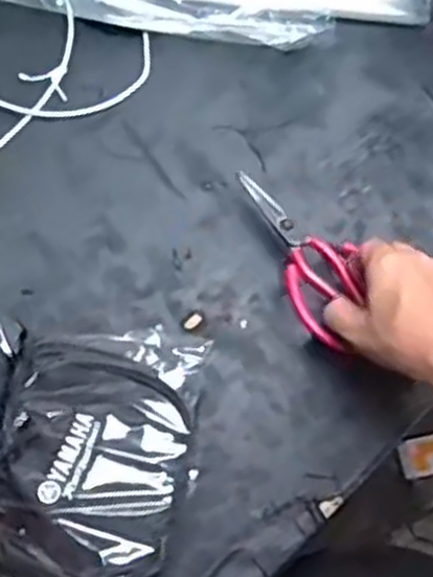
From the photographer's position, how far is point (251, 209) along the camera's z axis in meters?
0.760

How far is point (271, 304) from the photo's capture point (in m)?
0.740

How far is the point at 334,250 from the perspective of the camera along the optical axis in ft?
2.356

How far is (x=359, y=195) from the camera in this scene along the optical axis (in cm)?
77.9

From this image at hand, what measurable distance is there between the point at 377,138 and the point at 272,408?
0.272 metres

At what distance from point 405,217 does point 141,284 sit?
0.817ft

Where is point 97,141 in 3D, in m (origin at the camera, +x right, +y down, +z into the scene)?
(-0.109, -0.135, 0.755)

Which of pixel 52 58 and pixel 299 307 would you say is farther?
pixel 52 58

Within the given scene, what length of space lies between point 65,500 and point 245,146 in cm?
37.9

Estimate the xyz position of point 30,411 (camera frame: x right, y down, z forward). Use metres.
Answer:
(-0.123, 0.082, 0.554)

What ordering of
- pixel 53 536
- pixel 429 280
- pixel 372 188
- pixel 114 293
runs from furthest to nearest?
1. pixel 372 188
2. pixel 114 293
3. pixel 429 280
4. pixel 53 536

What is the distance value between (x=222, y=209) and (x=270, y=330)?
0.118m

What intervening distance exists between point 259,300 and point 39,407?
24.4cm

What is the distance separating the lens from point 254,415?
69.4 centimetres

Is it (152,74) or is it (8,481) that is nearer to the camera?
(8,481)

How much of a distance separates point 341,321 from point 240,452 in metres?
0.131

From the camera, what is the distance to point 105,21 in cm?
78.1

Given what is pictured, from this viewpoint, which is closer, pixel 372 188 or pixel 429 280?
pixel 429 280

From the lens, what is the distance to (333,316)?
676mm

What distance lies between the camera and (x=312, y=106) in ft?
2.646

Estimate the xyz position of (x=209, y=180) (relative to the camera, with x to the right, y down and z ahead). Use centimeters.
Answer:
(-0.6, -9.9, 76.1)

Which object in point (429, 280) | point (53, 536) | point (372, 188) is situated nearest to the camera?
point (53, 536)

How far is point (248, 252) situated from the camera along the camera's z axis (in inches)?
29.69
